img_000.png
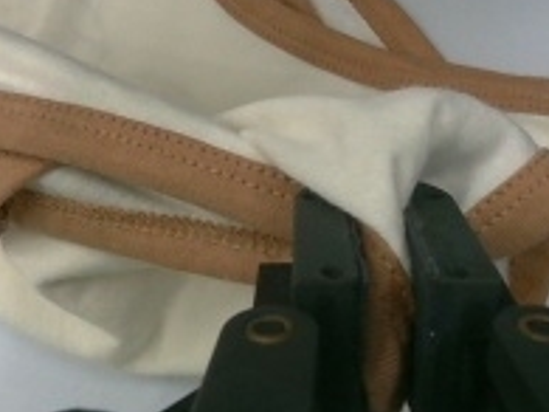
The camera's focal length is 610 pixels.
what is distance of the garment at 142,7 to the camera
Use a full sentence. The garment at 142,7 sits 21.2 cm from the camera.
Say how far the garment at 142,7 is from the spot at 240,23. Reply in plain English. Straight-line distance, the garment at 142,7 to the spot at 240,23: 3.9 cm.
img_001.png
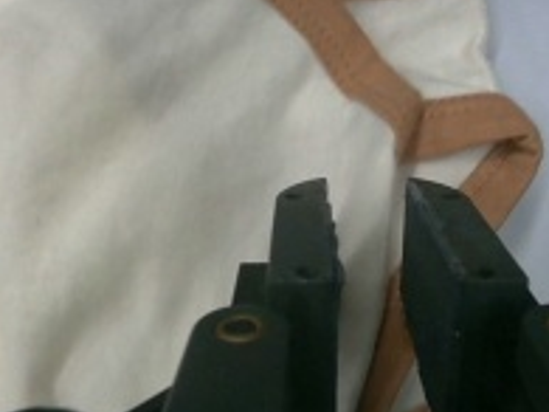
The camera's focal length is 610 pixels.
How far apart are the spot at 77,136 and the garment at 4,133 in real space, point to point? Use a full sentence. The segment joining the spot at 77,136 and the garment at 4,133 has a length of 1.6 cm.
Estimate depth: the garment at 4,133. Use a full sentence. In this image, the depth of the garment at 4,133 is roughly 13.3 cm.
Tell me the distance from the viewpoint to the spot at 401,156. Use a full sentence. The photo places the spot at 401,156 at a depth of 12.5 cm.
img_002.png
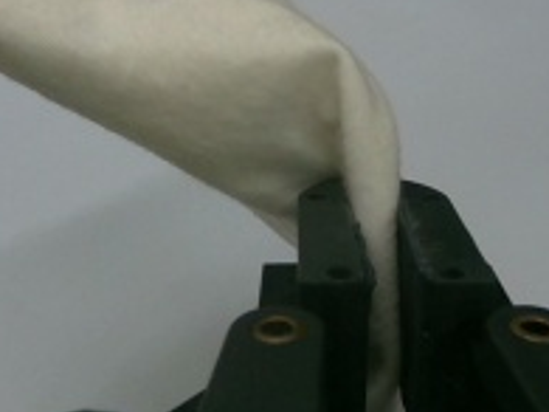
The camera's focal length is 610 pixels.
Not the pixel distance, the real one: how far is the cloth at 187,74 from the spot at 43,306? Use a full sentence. The spot at 43,306 lies at a distance from the cloth at 187,74 of about 20.4 cm.
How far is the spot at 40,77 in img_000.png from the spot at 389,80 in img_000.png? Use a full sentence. The spot at 40,77 in img_000.png and the spot at 389,80 in img_000.png sit about 9.4 cm from each other.
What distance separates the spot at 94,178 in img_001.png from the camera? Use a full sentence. The distance from the camera to the spot at 94,178 in img_001.png is 13.0 cm.
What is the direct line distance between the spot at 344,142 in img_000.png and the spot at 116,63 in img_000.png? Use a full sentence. The spot at 116,63 in img_000.png lies at a distance from the spot at 344,142 in img_000.png of about 12.8 cm.
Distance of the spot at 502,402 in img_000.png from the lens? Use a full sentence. The photo places the spot at 502,402 in img_000.png at a depth of 7.0 cm.
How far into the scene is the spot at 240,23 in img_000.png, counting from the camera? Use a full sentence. The depth at the spot at 240,23 in img_000.png is 19.8 cm.
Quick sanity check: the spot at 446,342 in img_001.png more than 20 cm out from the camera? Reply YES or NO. NO
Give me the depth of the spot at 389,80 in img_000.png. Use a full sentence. From where the picture was taken, the spot at 389,80 in img_000.png is about 17.5 cm away.
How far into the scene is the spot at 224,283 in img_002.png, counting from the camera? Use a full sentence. The spot at 224,283 in img_002.png is at a depth of 28.4 cm.
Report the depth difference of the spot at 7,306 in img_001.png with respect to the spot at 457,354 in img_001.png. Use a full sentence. The camera's distance to the spot at 7,306 in img_001.png is greater than its distance to the spot at 457,354 in img_001.png by 5.2 cm.
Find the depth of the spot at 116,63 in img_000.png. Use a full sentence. The camera is separated from the spot at 116,63 in img_000.png by 20.9 cm.
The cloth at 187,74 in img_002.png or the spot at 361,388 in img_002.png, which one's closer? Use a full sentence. Of the spot at 361,388 in img_002.png and the cloth at 187,74 in img_002.png, the lower depth value goes to the spot at 361,388 in img_002.png.
